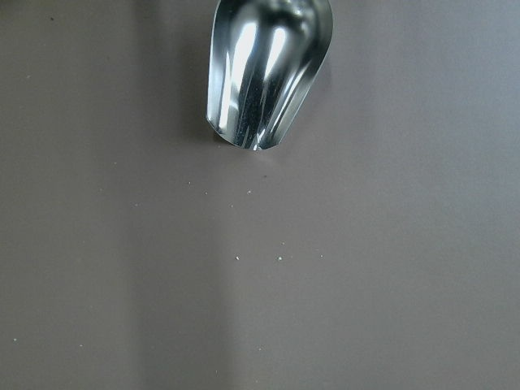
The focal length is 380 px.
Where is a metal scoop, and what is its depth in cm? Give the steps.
Pixel: (270, 44)
Opposite edges: (210, 68), (314, 77)
Size in pixels = sqrt((314 - 210)^2 + (77 - 68)^2) = 104 px
Physical size: about 8.9 cm
Distance from the camera = focal length * physical size / size in pixels = 380 * 8.9 / 104 = 32.5 cm
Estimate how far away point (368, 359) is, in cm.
34.6
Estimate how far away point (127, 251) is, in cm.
35.4
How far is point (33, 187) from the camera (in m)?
0.356
